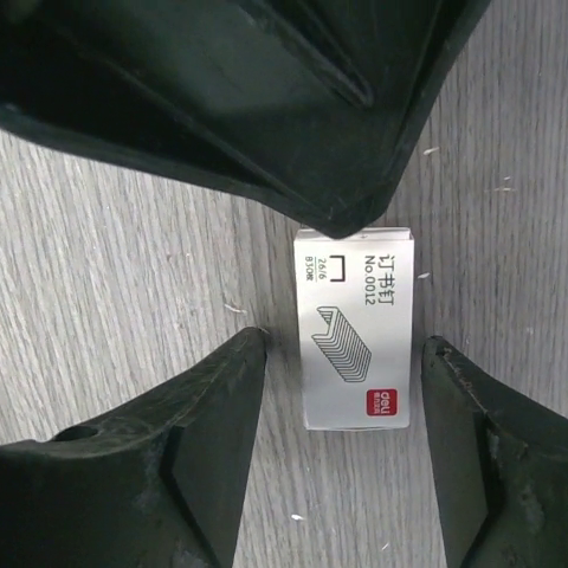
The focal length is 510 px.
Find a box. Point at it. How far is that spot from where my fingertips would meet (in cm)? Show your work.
Where the fingertips would meet: at (340, 343), depth ≈ 14.9 cm
Box: at (356, 269), depth ≈ 13.0 cm
Ahead = object depth - fingertip depth = 13.0 - 14.9 = -1.9 cm
Right of the fingertips ≈ 0.5 cm
Down from the fingertips ≈ -2.1 cm
Distance = √(ahead² + right² + down²) = √((-1.9)² + 0.5² + (-2.1)²) = 2.9 cm
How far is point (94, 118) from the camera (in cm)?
5.3
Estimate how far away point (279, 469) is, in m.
0.168
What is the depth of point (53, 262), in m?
0.146
